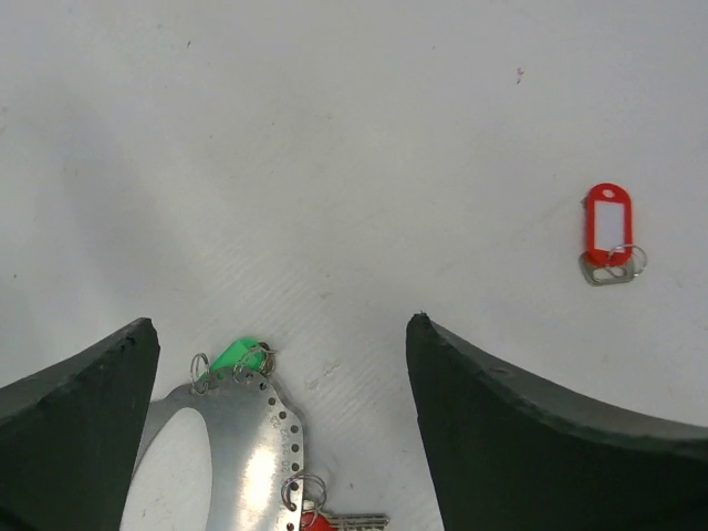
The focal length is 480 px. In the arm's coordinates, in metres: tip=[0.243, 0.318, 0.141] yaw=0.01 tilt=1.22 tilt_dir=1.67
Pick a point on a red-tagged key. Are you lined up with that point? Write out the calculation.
Red-tagged key: at (607, 207)
Spot straight below the gripper: (336, 373)
Gap right in the picture ~ 0.149 m
Gap up in the picture ~ 0.082 m
Picture right, in the arm's axes = (cos(yaw), sin(yaw)) = (cos(0.01), sin(0.01)) = (1.000, 0.010)
Picture up, in the arm's axes = (-sin(yaw), cos(yaw)) = (-0.010, 1.000)
Move = gap right * picture right + gap up * picture up = 0.149 * (1.000, 0.010) + 0.082 * (-0.010, 1.000) = (0.148, 0.083) m
Target = tip + move = (0.243, 0.318) + (0.148, 0.083) = (0.391, 0.401) m
Length of the move = sqrt(0.148**2 + 0.083**2) = 0.170 m
Lined up (within 0.02 m)? 0.170 >= 0.02, so no
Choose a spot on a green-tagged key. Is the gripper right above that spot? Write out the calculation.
Green-tagged key: at (250, 353)
Spot straight below the gripper: (336, 373)
Gap right in the picture ~ -0.049 m
Gap up in the picture ~ 0.012 m
Picture right, in the arm's axes = (cos(yaw), sin(yaw)) = (cos(0.01), sin(0.01)) = (1.000, 0.010)
Picture up, in the arm's axes = (-sin(yaw), cos(yaw)) = (-0.010, 1.000)
Move = gap right * picture right + gap up * picture up = -0.049 * (1.000, 0.010) + 0.012 * (-0.010, 1.000) = (-0.049, 0.012) m
Target = tip + move = (0.243, 0.318) + (-0.049, 0.012) = (0.194, 0.330) m
Length of the move = sqrt((-0.049)**2 + 0.012**2) = 0.050 m
Lined up (within 0.02 m)? 0.050 >= 0.02, so no
